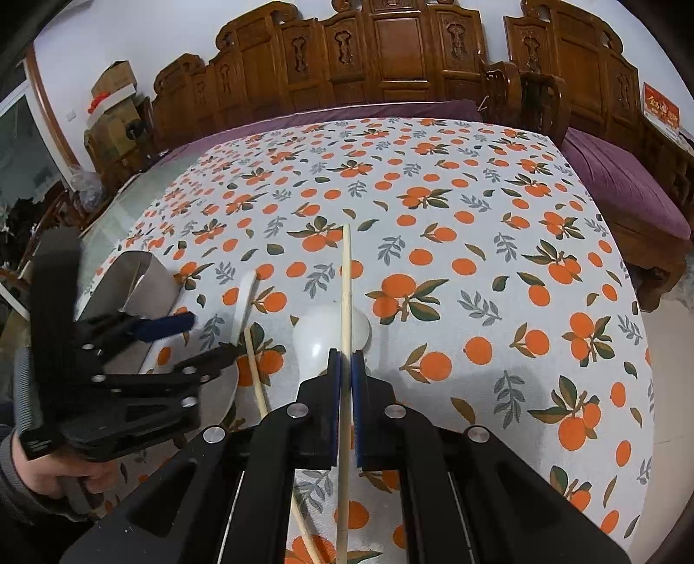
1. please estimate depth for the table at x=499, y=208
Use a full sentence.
The estimated depth of the table at x=499, y=208 from the camera is 24.7 cm.
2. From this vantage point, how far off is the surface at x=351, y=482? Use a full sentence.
The depth of the surface at x=351, y=482 is 13.3 cm.
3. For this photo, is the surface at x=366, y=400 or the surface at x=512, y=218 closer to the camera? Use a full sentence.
Of the surface at x=512, y=218 and the surface at x=366, y=400, the one nearer the lens is the surface at x=366, y=400.
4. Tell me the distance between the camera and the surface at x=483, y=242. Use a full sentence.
The distance between the lens and the surface at x=483, y=242 is 22.4 cm.
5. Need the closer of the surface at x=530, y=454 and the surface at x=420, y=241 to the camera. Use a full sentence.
Weighing the surface at x=530, y=454 against the surface at x=420, y=241 for camera distance, the nearer is the surface at x=530, y=454.
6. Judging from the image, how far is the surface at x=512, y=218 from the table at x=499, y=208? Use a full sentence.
The straight-line distance between the surface at x=512, y=218 and the table at x=499, y=208 is 1.9 cm.
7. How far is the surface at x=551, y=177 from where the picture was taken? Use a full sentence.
In camera coordinates, the surface at x=551, y=177 has a depth of 27.1 cm.
